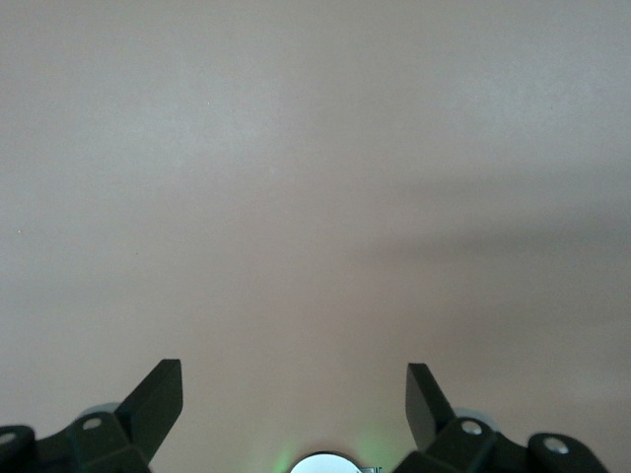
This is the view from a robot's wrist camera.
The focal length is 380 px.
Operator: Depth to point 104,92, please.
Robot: Its depth is about 571 mm.
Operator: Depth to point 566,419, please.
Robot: Its depth is about 681 mm.
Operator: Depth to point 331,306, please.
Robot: Its depth is about 642 mm.
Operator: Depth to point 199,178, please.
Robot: Its depth is about 598 mm.
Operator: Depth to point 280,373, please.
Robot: Its depth is about 674 mm.
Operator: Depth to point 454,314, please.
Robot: Its depth is about 639 mm.
